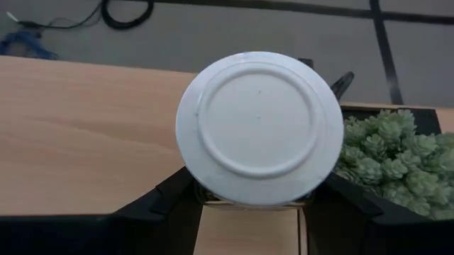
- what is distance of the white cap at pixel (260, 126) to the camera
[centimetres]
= 6.1
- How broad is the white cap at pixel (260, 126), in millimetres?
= 46
